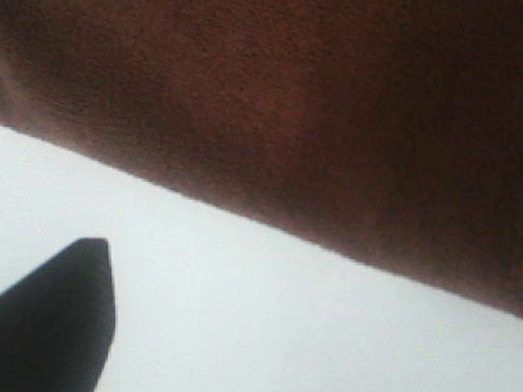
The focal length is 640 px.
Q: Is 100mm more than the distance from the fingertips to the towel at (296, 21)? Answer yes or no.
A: Yes.
